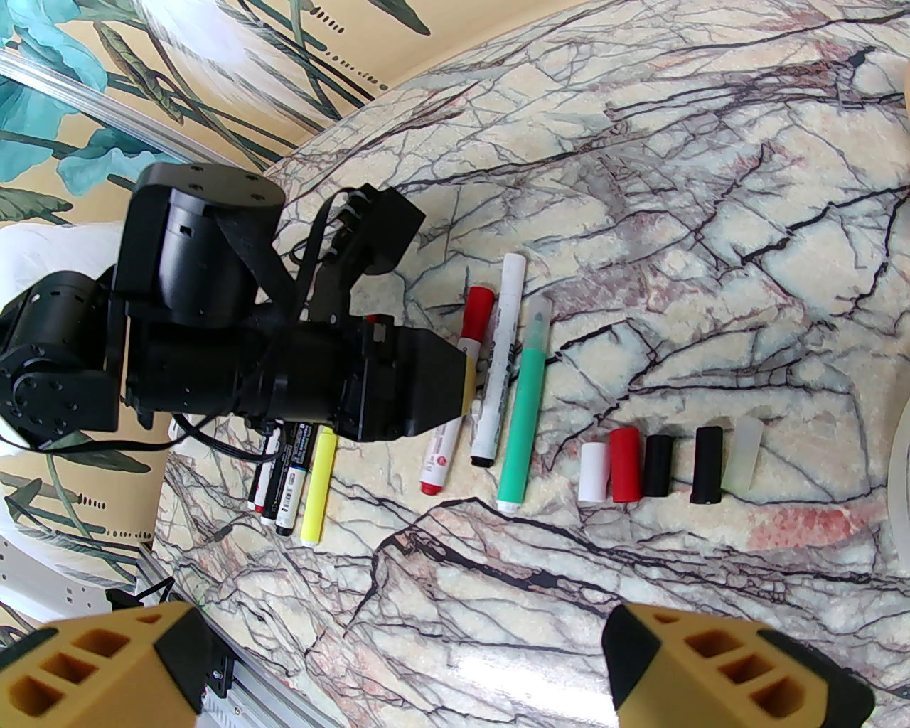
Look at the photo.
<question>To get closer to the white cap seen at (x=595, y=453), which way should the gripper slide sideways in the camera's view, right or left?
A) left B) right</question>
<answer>B) right</answer>
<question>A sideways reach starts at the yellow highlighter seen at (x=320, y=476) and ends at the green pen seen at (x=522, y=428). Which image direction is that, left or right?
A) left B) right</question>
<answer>B) right</answer>
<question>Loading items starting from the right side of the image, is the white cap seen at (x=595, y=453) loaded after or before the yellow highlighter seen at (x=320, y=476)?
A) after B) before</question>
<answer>B) before</answer>
